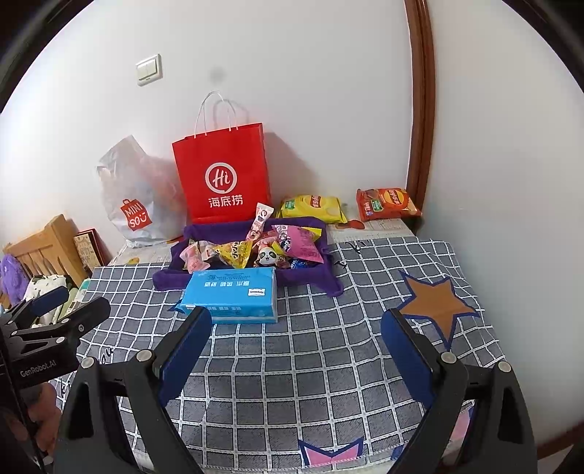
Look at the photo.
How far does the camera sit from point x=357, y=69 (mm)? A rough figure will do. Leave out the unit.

462

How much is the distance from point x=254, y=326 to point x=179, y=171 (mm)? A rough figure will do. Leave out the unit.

427

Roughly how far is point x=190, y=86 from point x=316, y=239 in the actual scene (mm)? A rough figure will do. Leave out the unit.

542

